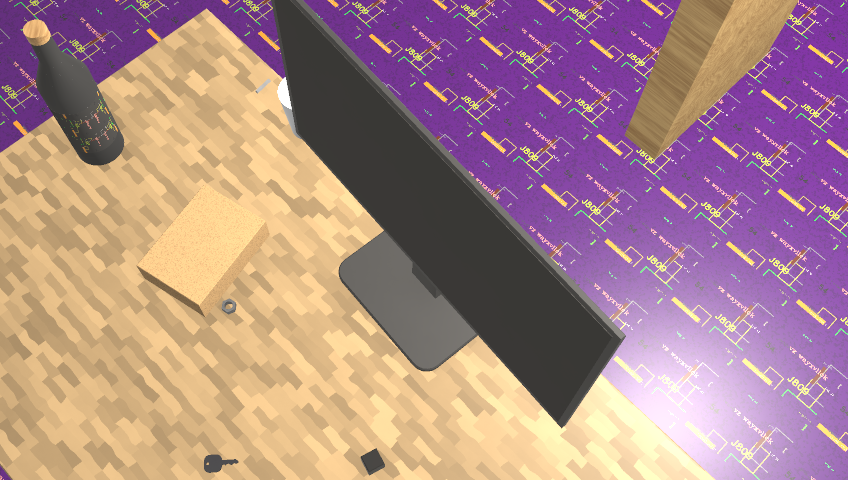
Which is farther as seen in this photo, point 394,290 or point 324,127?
point 394,290

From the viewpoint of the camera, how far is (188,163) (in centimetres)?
149.9

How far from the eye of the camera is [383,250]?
4.699 feet

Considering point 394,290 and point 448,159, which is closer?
point 448,159

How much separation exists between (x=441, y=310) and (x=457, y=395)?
129 mm

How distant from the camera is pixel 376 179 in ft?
4.079

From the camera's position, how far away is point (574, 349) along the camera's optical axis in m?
1.032

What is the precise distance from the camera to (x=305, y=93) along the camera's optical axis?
4.159 ft

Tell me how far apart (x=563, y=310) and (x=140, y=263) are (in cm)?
68.1

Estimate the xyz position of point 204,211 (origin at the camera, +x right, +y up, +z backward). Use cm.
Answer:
(-33.1, 4.3, -140.7)

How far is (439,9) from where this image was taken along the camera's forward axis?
249.6 centimetres

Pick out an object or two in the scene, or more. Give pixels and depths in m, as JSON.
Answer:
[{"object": "block", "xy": [372, 461], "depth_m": 1.282}, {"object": "key", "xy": [216, 463], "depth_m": 1.297}]

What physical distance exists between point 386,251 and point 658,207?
41.12 inches

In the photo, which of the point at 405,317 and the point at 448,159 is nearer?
the point at 448,159

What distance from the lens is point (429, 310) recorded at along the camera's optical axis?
1.393 meters

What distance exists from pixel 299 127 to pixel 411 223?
0.906ft

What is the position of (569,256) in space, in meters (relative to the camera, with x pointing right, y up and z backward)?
(0.343, -0.039, -2.202)

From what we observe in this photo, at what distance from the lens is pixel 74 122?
137.6cm
